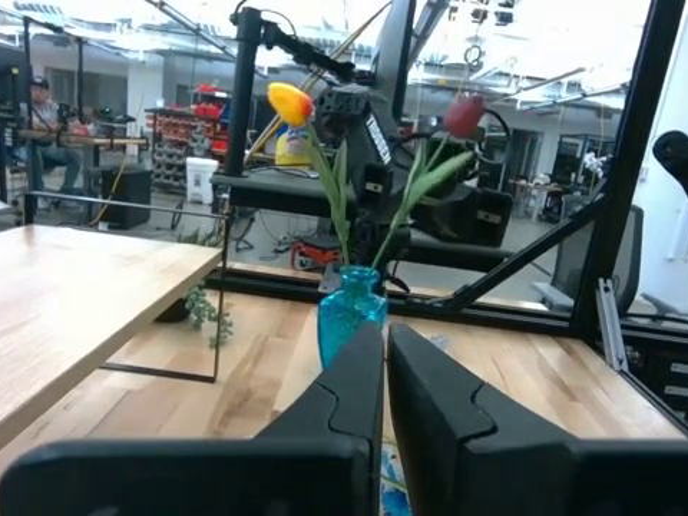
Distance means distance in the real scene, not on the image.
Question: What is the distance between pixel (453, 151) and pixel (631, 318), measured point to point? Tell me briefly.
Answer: 0.480 m

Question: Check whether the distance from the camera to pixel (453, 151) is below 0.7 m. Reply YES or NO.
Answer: YES

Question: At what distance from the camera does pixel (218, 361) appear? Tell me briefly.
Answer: Somewhere near 0.527 m.

